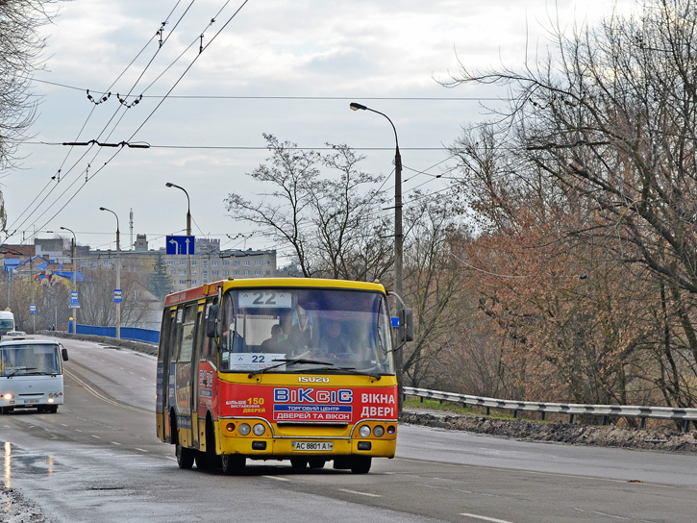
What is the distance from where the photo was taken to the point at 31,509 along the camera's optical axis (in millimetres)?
12701

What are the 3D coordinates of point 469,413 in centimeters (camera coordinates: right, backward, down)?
(410, -3970, 516)

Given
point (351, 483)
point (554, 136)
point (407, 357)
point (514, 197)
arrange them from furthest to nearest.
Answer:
point (407, 357) → point (514, 197) → point (554, 136) → point (351, 483)

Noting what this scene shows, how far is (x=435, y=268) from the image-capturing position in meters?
55.9

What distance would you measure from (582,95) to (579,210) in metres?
4.62

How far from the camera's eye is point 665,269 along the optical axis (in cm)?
2736

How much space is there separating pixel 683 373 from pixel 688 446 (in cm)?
934

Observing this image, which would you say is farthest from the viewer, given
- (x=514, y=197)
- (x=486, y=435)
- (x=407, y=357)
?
(x=407, y=357)

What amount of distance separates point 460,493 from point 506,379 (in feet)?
124

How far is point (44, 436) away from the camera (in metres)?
29.1

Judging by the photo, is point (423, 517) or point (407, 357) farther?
point (407, 357)

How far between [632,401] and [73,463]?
21929 mm

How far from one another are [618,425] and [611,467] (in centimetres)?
1363

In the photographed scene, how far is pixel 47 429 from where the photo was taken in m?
32.7

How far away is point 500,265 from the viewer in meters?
43.6

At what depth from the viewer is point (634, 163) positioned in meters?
27.3

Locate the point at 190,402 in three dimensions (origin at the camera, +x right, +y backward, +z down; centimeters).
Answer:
(-249, -1841, 222)

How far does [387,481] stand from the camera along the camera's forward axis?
50.3 ft

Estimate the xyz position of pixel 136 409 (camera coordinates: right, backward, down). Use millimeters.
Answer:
(-8167, -45000, 5700)

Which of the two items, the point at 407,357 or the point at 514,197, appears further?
the point at 407,357

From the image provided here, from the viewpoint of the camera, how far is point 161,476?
1677 cm

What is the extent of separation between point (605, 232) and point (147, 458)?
41.9ft

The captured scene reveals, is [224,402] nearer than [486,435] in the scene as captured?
Yes
